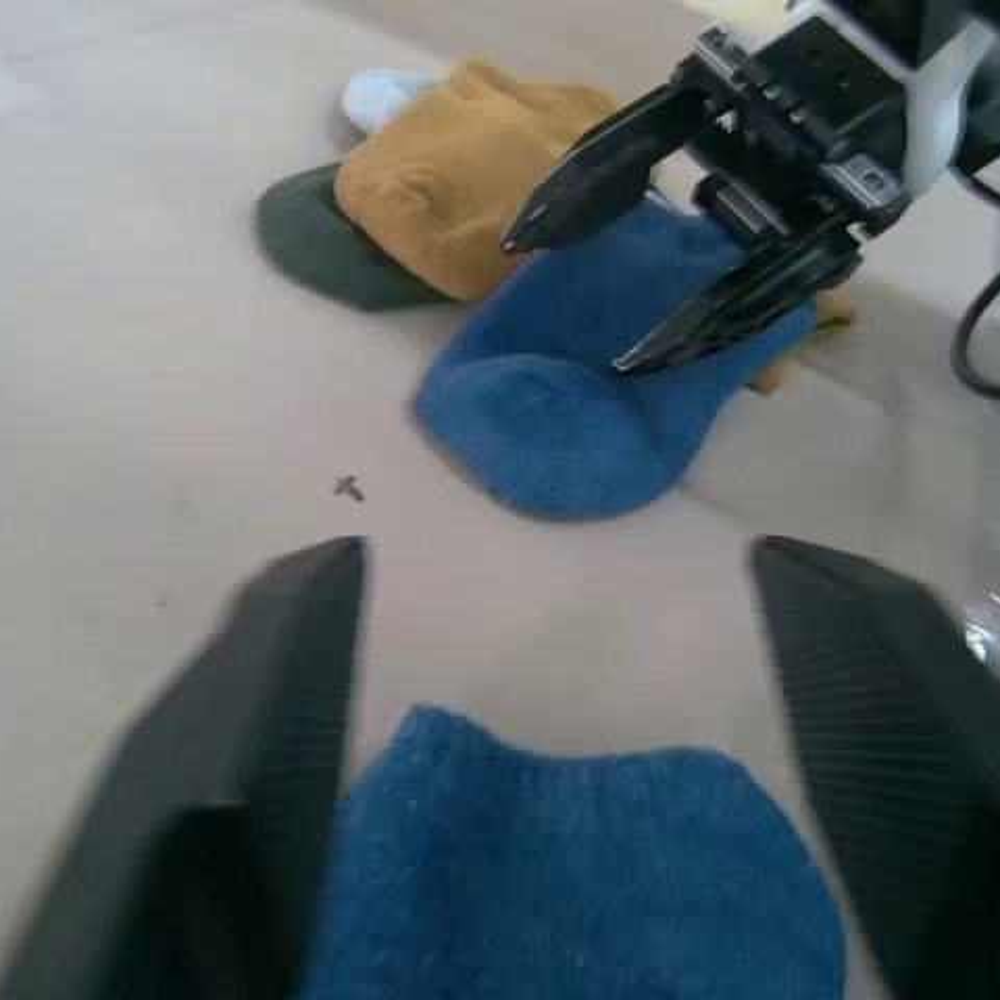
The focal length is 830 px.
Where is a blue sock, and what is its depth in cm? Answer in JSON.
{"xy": [569, 438], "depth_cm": 21.3}
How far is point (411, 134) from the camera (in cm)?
27.5
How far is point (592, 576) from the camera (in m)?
0.197
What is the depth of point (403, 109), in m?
0.286
